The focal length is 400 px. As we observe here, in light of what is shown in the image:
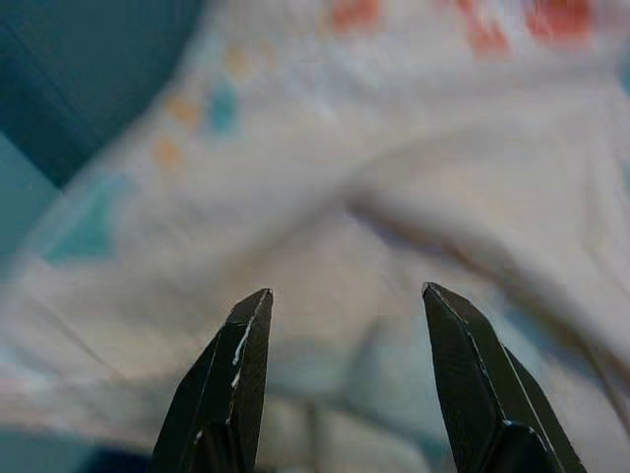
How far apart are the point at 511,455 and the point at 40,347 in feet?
0.58

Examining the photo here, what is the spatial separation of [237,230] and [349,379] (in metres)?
0.07

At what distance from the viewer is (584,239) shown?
14.4 centimetres

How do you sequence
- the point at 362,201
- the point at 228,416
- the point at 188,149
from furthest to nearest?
the point at 188,149 > the point at 362,201 > the point at 228,416

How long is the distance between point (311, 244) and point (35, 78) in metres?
0.20

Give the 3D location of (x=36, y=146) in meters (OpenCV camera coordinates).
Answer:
(-0.198, -0.063, 0.280)

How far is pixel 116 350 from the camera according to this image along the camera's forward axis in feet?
0.53

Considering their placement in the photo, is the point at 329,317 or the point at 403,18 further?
the point at 403,18

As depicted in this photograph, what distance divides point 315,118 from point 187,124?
67 millimetres

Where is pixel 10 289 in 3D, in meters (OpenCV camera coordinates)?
(-0.130, 0.022, 0.167)

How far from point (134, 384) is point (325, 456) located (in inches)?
3.89

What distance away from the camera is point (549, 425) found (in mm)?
67

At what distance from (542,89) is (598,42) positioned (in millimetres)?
50

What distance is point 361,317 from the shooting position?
153mm

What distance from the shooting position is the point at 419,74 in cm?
17.9

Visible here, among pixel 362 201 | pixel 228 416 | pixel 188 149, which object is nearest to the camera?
pixel 228 416

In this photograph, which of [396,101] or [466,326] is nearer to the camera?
[466,326]

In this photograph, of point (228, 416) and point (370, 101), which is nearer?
point (228, 416)

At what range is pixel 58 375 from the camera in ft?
0.55

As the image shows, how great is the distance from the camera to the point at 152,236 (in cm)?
15.9

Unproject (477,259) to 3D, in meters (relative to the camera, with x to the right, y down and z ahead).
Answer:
(0.055, 0.008, 0.140)

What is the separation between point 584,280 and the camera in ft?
0.45

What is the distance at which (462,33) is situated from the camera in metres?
0.19
